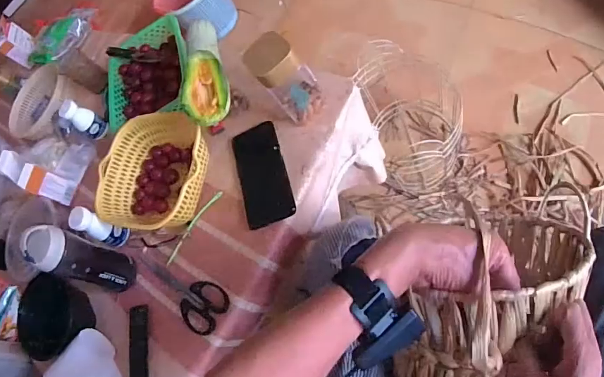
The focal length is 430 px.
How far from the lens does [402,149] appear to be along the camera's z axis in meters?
1.042

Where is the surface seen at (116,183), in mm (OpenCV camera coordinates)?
(-314, -11, 691)

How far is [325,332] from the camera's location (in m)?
0.315

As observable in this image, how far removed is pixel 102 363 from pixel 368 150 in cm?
55.7

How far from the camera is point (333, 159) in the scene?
0.643 meters

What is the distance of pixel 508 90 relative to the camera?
97.6cm

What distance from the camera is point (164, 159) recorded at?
70.8 centimetres

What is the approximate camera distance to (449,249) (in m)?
0.357

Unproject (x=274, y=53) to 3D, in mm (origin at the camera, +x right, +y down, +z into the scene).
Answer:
(-30, -174, 544)

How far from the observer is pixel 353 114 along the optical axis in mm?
671

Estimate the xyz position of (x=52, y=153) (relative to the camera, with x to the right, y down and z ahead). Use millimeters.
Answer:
(-544, -83, 837)

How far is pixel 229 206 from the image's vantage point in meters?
0.647

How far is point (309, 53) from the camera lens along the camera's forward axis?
1.256 meters
